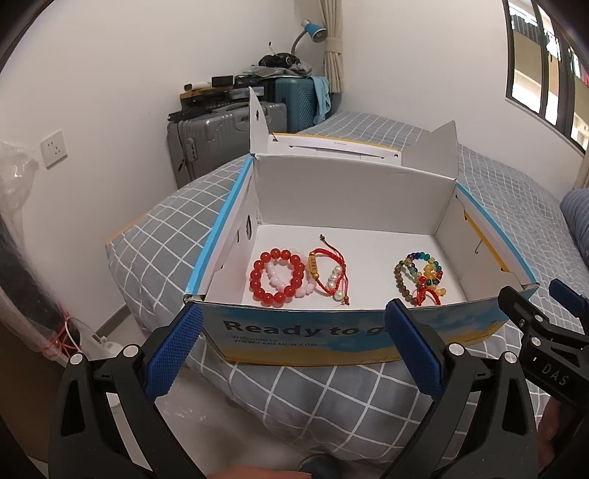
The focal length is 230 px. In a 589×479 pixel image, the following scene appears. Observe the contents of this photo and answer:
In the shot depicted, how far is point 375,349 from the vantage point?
171 millimetres

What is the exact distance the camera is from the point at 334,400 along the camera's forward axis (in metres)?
0.183

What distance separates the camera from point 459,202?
0.289 meters

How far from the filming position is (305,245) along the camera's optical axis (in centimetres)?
33.5

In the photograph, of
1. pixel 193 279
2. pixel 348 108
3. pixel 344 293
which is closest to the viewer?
pixel 193 279

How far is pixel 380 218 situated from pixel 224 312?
30.2 cm

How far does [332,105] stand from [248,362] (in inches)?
56.31

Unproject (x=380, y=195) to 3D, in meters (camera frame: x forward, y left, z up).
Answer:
(0.327, -0.136, 0.072)

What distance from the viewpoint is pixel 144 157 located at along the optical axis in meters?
0.662

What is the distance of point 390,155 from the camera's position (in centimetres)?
51.5

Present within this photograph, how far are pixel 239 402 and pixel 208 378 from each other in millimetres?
48

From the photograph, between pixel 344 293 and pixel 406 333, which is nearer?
pixel 406 333

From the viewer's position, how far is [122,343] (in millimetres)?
761

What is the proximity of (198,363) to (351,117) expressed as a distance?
125.2 cm

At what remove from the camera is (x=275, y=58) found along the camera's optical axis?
2.628 feet

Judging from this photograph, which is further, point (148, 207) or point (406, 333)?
point (148, 207)

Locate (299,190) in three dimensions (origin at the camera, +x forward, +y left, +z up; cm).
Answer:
(32.7, -0.9, 7.6)

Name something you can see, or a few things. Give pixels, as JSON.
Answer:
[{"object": "white bead bracelet", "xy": [276, 275]}]
